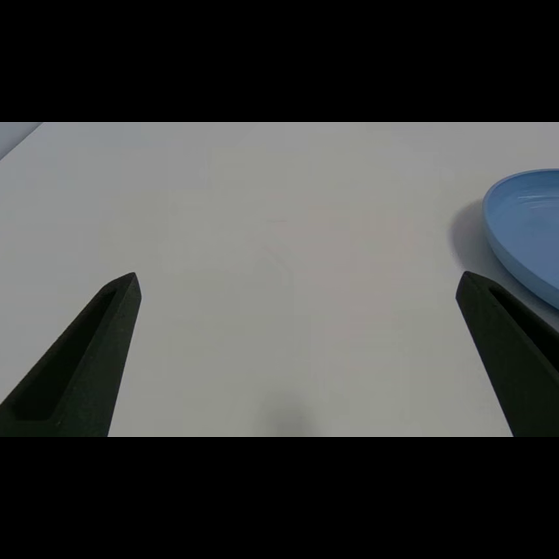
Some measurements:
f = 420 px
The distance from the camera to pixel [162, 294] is 266 mm.
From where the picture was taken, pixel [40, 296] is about 263 mm away.
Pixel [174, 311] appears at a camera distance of 254 mm.
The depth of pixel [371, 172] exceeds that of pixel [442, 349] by 174 mm.
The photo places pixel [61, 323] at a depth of 244 mm.
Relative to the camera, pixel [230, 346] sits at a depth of 234 mm.
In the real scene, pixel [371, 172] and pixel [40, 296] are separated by 302 mm, point to point.
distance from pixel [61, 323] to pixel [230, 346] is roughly 102 mm
